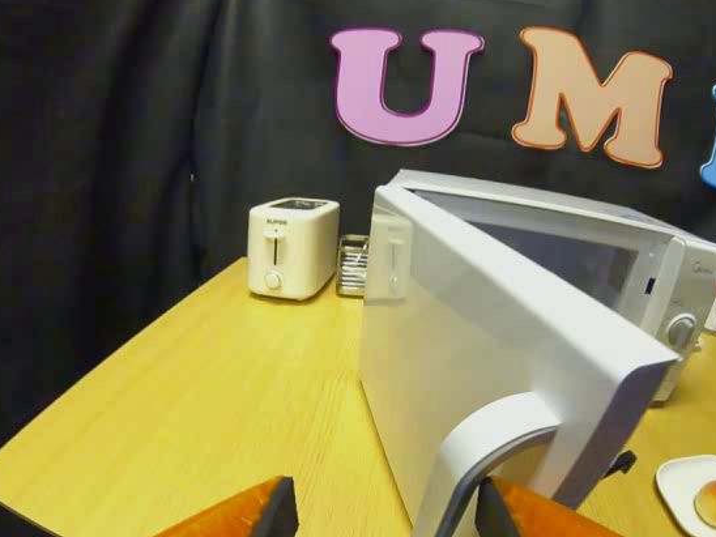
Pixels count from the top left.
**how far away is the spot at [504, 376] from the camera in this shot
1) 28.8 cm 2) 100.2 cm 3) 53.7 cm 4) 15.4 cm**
4

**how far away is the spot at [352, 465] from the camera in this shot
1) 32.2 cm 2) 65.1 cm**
1

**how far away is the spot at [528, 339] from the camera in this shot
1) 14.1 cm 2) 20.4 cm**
1

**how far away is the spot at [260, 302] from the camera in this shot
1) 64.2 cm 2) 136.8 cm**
1

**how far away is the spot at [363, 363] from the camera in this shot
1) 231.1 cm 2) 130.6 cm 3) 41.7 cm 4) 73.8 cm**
3

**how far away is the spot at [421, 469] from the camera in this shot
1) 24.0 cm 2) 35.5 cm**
1

